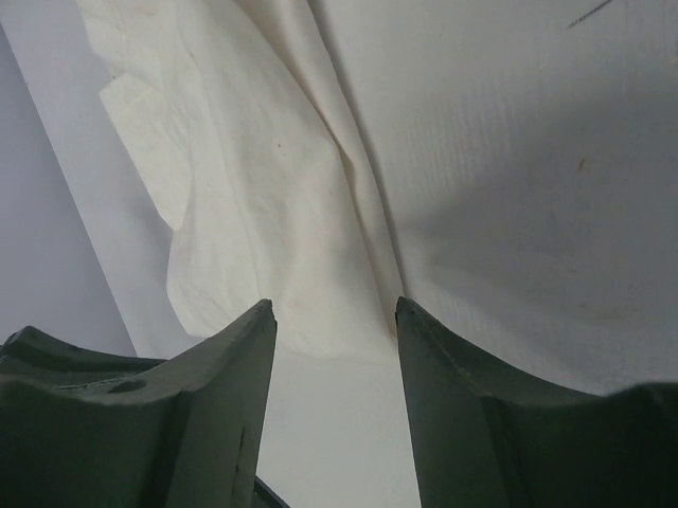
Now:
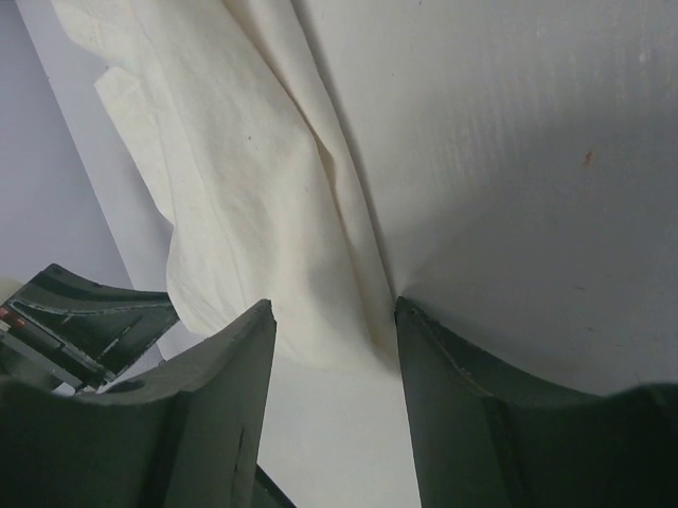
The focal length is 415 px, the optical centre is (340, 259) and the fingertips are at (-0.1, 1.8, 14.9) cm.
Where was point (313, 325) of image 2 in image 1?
[330, 316]
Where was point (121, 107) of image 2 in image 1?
[127, 115]
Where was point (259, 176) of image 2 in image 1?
[284, 180]
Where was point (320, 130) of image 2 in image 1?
[342, 140]
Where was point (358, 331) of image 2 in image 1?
[375, 320]
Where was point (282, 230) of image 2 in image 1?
[303, 229]
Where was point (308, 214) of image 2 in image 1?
[330, 214]
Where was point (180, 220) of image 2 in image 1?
[199, 221]
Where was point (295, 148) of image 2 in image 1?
[319, 155]
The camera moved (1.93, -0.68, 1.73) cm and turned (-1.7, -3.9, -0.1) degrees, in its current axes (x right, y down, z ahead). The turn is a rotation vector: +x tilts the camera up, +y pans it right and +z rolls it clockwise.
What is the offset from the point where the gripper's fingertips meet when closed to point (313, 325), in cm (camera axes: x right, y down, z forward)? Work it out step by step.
In image 1: (330, 316)
Lens distortion: small
With the camera's turn undone = (330, 316) rotated by (1.7, 3.9, 0.1) degrees = (358, 304)
Parallax in x = 358 − 313 = 45 px
Pixels from centre = 358 − 340 = 18 px
Depth = (focal length × move right − pixels from centre × move ahead) ÷ parallax = (415 × 1.93 − 18 × 1.73) ÷ 45 = (800.95 − 31.14) ÷ 45 = 769.81 ÷ 45 = 17.1 cm
Right of the camera = (x − centre x) × depth ÷ focal length = (313 − 340) × 17.1 ÷ 415 = -1.1 cm
Down from the camera = (y − centre y) × depth ÷ focal length = (325 − 259) × 17.1 ÷ 415 = 2.7 cm
From the fingertips = (right, down, depth) − fingertips = (-1.1, 2.7, 17.1) − (-0.1, 1.8, 14.9) = (-1.0, 0.9, 2.2) cm
Between the fingers? no
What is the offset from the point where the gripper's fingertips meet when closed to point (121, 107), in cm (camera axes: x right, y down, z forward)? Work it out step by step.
In image 1: (127, 115)
Lens distortion: small
With the camera's turn undone = (127, 115) rotated by (1.7, 3.9, 0.1) degrees = (160, 106)
Parallax in x = 160 − 121 = 39 px
Pixels from centre = 160 − 340 = -180 px
Depth = (focal length × move right − pixels from centre × move ahead) ÷ parallax = (415 × 1.93 − (-180) × 1.73) ÷ 39 = (800.95 − (-311.4)) ÷ 39 = 1112.35 ÷ 39 = 28.5 cm
Right of the camera ≈ -15.2 cm
Down from the camera ≈ -10.6 cm
From the fingertips = (right, down, depth) − fingertips = (-15.2, -10.6, 28.5) − (-0.1, 1.8, 14.9) = (-15.1, -12.4, 13.6) cm
Between the fingers? no
